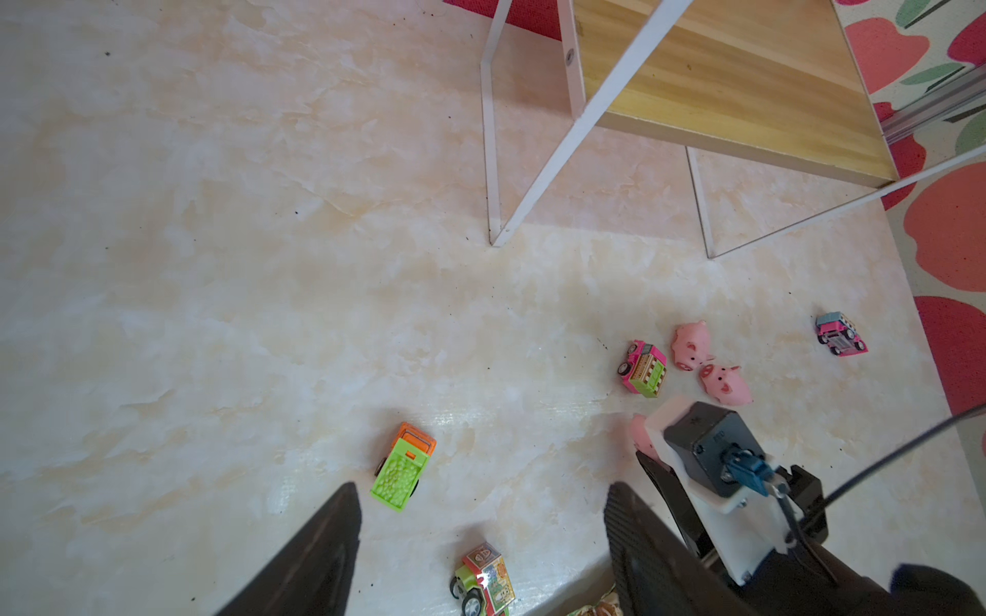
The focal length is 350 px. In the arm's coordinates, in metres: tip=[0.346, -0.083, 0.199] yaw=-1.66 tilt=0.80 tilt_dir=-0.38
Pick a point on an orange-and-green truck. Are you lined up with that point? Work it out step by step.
Orange-and-green truck: at (402, 468)
Going straight down, the gripper lands at: (416, 448)
Error right in the picture ≈ -0.008 m
Error up in the picture ≈ -0.013 m
Picture right, in the arm's axes = (cos(yaw), sin(yaw)) = (cos(-1.66), sin(-1.66)) = (-0.089, -0.996)
Picture up, in the arm's axes = (-sin(yaw), cos(yaw)) = (0.996, -0.089)
Move = error right × picture right + error up × picture up = -0.008 × (-0.089, -0.996) + (-0.013) × (0.996, -0.089) = (-0.012, 0.009) m
Goal = tip + move = (0.346, -0.083) + (-0.012, 0.009) = (0.334, -0.074) m
Distance to move = √((-0.012)² + 0.009²) = 0.015 m
Lined up (within 0.02 m)? 0.015 < 0.02, so yes
